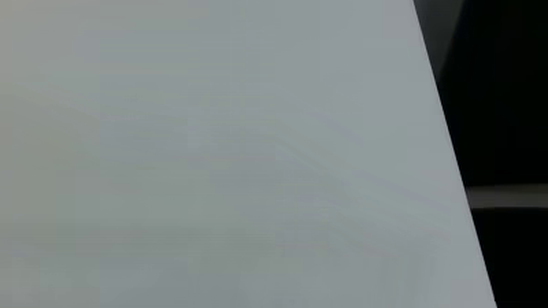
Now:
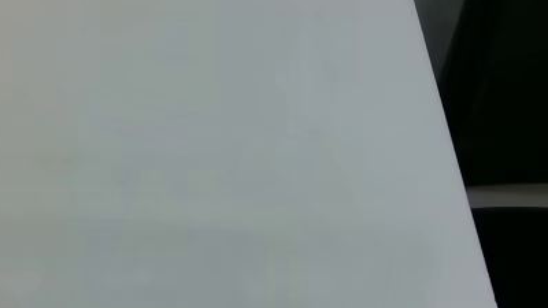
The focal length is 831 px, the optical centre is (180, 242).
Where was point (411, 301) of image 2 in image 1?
[410, 302]
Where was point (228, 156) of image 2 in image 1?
[227, 158]
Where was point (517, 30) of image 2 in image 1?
[516, 31]
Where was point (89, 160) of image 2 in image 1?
[89, 162]
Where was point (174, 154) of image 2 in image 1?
[173, 155]
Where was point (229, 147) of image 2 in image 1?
[228, 148]
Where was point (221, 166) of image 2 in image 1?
[220, 167]
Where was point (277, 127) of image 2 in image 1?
[276, 129]
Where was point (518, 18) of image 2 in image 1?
[518, 18]
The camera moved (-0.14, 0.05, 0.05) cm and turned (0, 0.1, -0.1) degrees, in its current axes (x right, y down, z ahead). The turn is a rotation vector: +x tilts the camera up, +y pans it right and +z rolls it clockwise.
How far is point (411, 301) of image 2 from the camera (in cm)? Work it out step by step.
Same point in image 1: (410, 302)
Lens distortion: small
Without the rotation = (410, 302) rotated by (0, -0.1, 0.1) degrees = (408, 302)
Parallax in x = 408 - 411 = -3 px, too small to triangulate
Estimated depth ≈ 53.5 cm
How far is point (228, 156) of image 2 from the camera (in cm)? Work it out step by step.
Same point in image 1: (227, 158)
Lens distortion: small
Without the rotation = (227, 158) rotated by (0, -0.1, 0.1) degrees = (226, 158)
Parallax in x = 226 - 228 = -2 px, too small to triangulate
Estimated depth ≈ 58.2 cm
